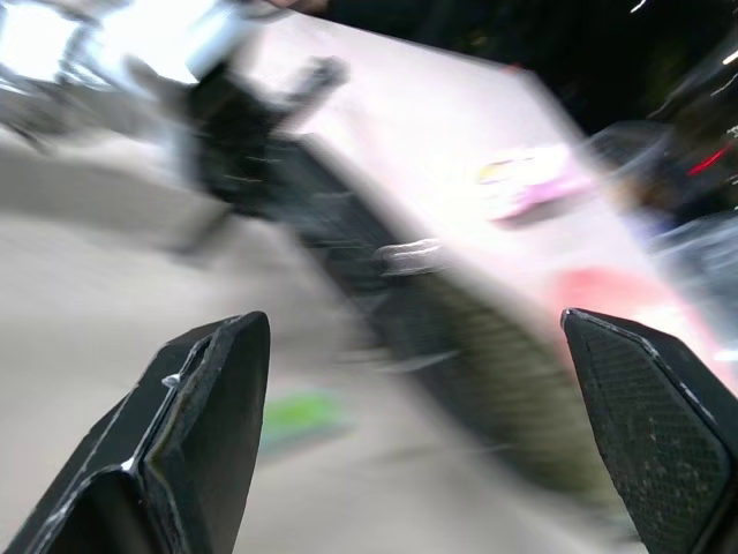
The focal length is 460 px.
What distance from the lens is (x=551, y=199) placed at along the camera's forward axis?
493 mm

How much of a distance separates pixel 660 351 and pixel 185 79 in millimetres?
214

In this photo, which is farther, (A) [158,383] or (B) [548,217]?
(B) [548,217]

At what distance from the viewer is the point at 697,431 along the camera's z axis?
61 millimetres

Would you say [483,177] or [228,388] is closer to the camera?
[228,388]

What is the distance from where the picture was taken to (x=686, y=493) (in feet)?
0.207

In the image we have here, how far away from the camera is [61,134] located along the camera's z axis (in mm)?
271

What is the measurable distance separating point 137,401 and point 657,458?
7.8cm

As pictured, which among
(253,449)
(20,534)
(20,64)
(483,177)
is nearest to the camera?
(20,534)

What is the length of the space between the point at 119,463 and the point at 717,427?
0.077 metres

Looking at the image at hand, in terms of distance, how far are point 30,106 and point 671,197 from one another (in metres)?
1.016

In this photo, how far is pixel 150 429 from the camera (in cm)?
5.9

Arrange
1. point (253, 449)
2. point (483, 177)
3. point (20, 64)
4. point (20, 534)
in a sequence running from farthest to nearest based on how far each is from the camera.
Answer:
point (483, 177) > point (20, 64) > point (253, 449) > point (20, 534)

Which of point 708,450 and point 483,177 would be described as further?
point 483,177

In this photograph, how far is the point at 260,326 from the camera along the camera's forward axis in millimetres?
94

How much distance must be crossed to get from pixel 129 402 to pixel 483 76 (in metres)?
0.873

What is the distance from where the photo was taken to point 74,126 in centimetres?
26.2

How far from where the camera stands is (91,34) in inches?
8.92

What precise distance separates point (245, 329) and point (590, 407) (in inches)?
2.78

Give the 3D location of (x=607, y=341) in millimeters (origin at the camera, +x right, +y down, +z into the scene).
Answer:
(45, 12, 84)

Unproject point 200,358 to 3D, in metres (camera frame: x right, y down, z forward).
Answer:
(-0.026, 0.013, 0.072)

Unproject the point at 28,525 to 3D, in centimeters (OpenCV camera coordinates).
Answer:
(-4.0, 3.0, 5.4)

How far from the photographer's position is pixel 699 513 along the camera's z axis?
61 millimetres
